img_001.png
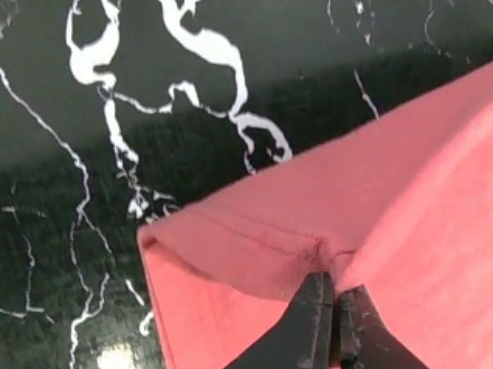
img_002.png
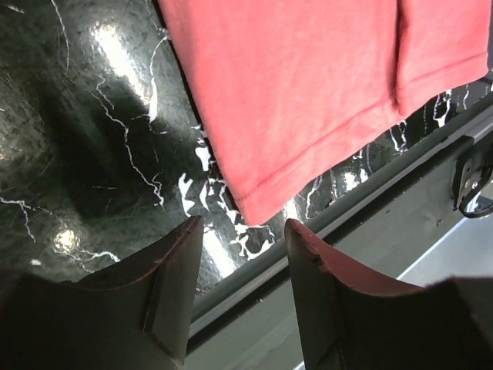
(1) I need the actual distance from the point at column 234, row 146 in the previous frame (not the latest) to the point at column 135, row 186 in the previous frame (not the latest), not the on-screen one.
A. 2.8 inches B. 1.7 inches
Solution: B
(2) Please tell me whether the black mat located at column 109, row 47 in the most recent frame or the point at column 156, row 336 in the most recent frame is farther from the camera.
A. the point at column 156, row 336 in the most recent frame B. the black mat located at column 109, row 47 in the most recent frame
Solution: B
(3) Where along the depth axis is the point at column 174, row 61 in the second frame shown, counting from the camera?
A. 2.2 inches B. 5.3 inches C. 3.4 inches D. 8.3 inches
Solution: B
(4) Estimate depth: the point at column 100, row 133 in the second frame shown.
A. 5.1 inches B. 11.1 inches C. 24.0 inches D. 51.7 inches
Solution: A
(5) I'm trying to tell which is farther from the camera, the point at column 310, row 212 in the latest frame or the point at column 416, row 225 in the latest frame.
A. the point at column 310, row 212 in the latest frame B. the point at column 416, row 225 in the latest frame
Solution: B
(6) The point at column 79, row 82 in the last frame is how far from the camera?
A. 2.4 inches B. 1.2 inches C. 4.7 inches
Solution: C
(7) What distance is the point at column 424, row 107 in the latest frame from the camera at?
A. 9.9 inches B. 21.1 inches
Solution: A
